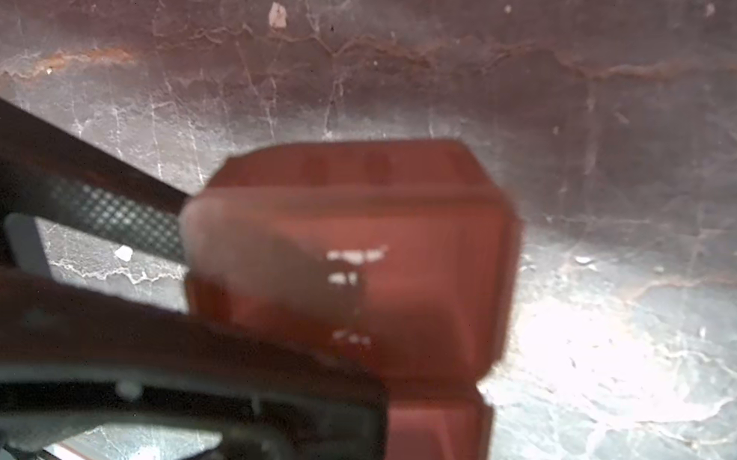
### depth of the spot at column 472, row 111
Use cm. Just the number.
15.0

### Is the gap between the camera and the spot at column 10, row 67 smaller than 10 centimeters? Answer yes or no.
No.

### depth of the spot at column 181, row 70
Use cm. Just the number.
17.9

